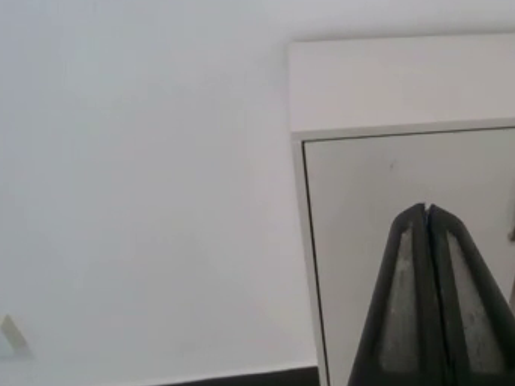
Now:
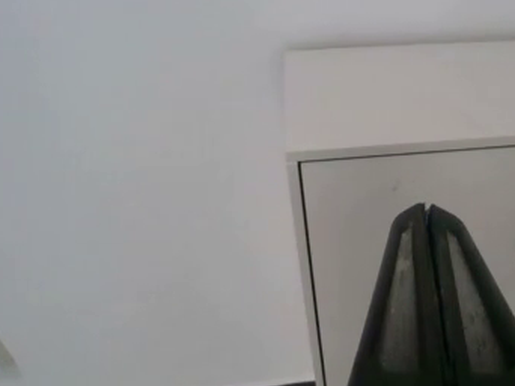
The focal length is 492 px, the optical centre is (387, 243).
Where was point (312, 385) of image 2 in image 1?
[315, 370]
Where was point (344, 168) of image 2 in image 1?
[345, 147]
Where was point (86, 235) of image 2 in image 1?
[98, 220]
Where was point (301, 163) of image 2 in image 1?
[305, 142]
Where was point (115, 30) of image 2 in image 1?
[129, 23]
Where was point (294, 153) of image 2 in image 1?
[298, 132]
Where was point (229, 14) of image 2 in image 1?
[237, 7]
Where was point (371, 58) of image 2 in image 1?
[371, 49]
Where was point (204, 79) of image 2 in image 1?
[212, 69]
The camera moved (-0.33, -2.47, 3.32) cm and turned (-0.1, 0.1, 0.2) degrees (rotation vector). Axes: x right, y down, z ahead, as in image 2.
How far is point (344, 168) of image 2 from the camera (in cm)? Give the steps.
In image 1: (345, 147)
Lens distortion: small
Without the rotation = (345, 147) rotated by (0.1, -0.1, -0.2) degrees = (344, 146)
Parallax in y = 146 - 168 = -22 px
Pixels from centre = 146 - 243 = -97 px
Depth = (focal length * move down - pixels from centre * move ahead) / parallax = (492 * (-2.47) - (-97) * 3.32) / (-22) = (-1215.24 - (-322.04)) / (-22) = -893.2 / (-22) = 40.6 cm
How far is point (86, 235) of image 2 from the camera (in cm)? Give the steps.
In image 1: (98, 220)
Lens distortion: small
Without the rotation = (98, 220) rotated by (0.1, -0.1, -0.2) degrees = (97, 220)
Parallax in y = 220 - 235 = -15 px
Pixels from centre = 220 - 243 = -23 px
Depth = (focal length * move down - pixels from centre * move ahead) / parallax = (492 * (-2.47) - (-23) * 3.32) / (-15) = (-1215.24 - (-76.36)) / (-15) = -1138.88 / (-15) = 75.9 cm
